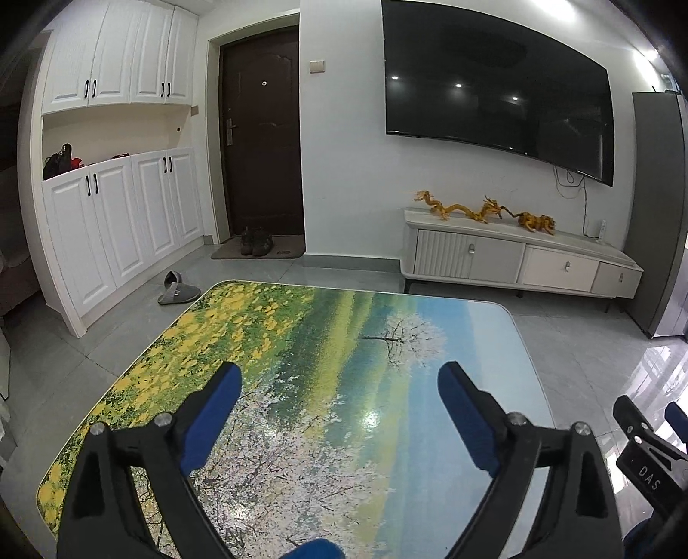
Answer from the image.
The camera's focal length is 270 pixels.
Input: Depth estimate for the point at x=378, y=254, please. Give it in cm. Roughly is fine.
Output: 157 centimetres.
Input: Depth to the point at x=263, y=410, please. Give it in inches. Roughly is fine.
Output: 10 inches.
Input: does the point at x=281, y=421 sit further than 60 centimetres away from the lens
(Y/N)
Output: N.
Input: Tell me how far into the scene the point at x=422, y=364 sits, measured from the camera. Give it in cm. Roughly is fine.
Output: 32 centimetres.
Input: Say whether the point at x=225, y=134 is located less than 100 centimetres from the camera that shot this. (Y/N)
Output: N.
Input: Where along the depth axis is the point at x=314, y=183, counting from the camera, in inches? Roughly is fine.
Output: 57 inches.
